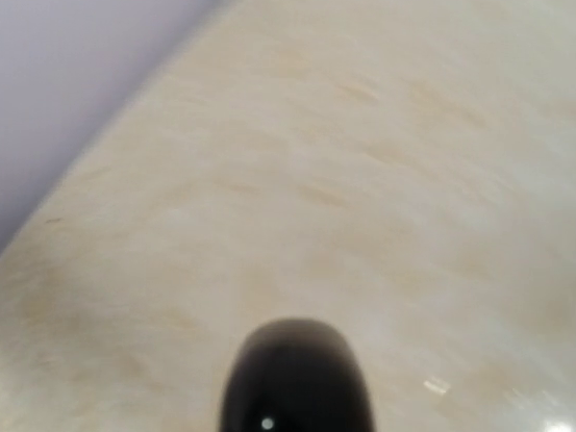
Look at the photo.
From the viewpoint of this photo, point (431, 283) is 302 mm away.
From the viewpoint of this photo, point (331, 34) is 565 mm away.
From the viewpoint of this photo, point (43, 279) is 592 mm away.
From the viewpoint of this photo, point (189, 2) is 875 mm away.
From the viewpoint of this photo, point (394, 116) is 418 mm away.
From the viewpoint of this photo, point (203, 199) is 496 mm away.
